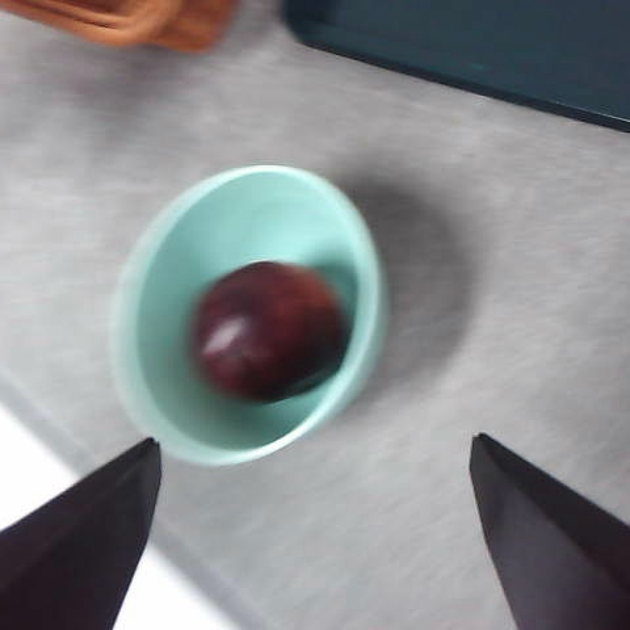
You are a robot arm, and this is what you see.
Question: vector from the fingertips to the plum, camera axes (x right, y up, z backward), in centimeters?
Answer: (-1.8, 2.1, -10.9)

